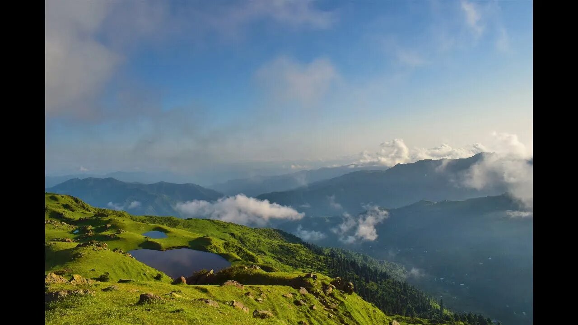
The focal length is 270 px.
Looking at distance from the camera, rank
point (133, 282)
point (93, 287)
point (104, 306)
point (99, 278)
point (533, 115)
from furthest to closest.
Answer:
point (99, 278), point (133, 282), point (93, 287), point (104, 306), point (533, 115)

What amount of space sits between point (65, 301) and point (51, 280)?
20.0 meters

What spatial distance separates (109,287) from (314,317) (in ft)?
151

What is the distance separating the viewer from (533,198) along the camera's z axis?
4.76 meters

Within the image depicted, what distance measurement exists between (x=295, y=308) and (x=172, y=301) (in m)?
37.2

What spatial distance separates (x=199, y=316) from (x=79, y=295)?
48.5 ft

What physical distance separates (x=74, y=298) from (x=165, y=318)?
11.8 m

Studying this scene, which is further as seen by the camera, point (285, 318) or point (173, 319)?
point (285, 318)

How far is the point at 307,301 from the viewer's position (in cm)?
7300

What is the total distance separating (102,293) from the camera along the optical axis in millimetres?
37531

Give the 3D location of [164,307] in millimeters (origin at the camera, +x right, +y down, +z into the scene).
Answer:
(-14894, 17264, 31734)

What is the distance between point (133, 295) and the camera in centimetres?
3825

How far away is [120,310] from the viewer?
95.6 ft

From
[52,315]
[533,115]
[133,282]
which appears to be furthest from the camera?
[133,282]

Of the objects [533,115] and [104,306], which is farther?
[104,306]

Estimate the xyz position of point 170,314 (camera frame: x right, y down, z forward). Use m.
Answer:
(-13.12, 16.89, 29.56)

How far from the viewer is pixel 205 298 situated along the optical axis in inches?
1789

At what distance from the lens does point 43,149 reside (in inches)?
233

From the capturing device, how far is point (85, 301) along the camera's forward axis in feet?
99.5

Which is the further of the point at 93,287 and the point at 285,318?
the point at 285,318

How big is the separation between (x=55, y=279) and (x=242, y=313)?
3206 centimetres

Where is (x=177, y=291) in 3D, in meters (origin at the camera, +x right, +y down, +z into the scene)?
(-19.80, 23.01, 47.31)

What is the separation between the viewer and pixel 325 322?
67062 millimetres
